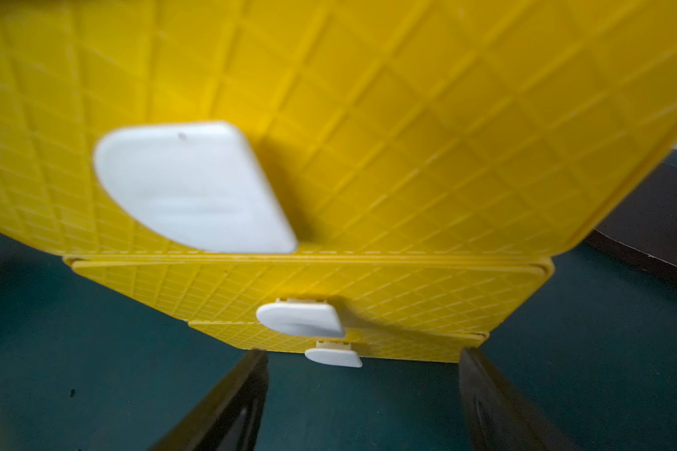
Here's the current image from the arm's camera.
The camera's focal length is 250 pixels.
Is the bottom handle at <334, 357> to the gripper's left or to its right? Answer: Left
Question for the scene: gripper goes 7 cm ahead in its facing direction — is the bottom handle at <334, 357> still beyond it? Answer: Nope
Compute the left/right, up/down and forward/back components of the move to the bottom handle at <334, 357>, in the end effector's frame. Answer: 1.8 cm left / 6.4 cm down / 5.4 cm forward
